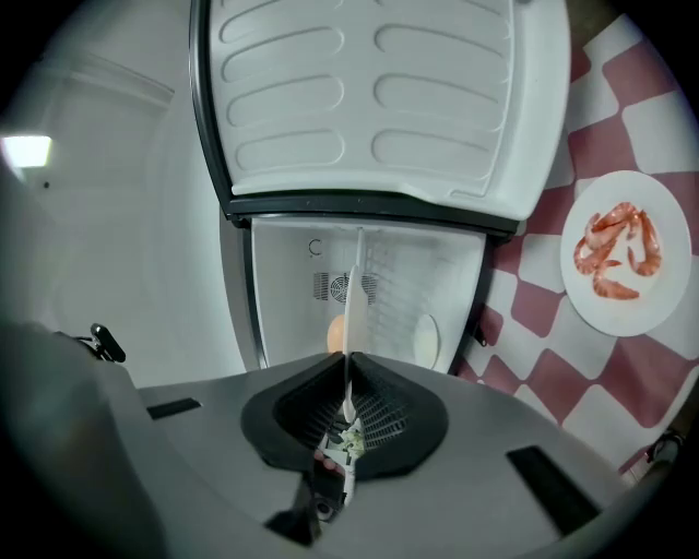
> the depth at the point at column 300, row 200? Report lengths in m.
Approximately 0.201 meters.
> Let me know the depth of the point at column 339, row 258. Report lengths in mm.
485 millimeters or so.
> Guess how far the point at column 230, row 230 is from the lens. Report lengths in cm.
The depth is 117.7 centimeters.
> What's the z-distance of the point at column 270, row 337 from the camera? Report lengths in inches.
I'd estimate 13.9 inches.
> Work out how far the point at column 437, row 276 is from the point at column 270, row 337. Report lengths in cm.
Somewhere around 44.7 centimeters.
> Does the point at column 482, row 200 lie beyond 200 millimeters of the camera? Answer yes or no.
no
